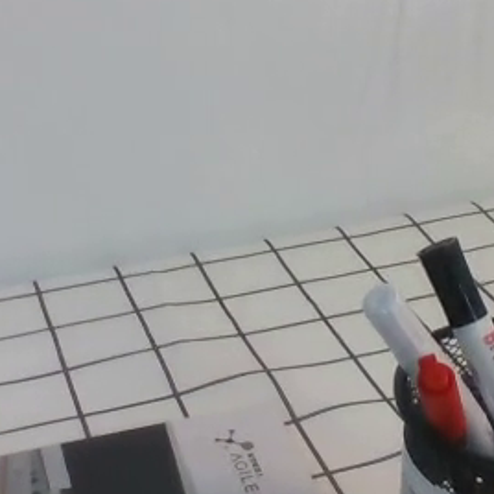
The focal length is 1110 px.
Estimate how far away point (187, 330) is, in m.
0.603
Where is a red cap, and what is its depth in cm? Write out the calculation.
Pixel: (439, 393)
Edge pixels: (432, 356), (448, 439)
Span in the image = √((448 - 432)² + (439 - 356)²) = 85 px
Actual span ≈ 2.9 cm
Distance = focal length · actual span / span in the image = 1110 · 2.9 / 85 = 37.9 cm
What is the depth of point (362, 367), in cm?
57.1
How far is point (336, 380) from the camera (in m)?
0.559
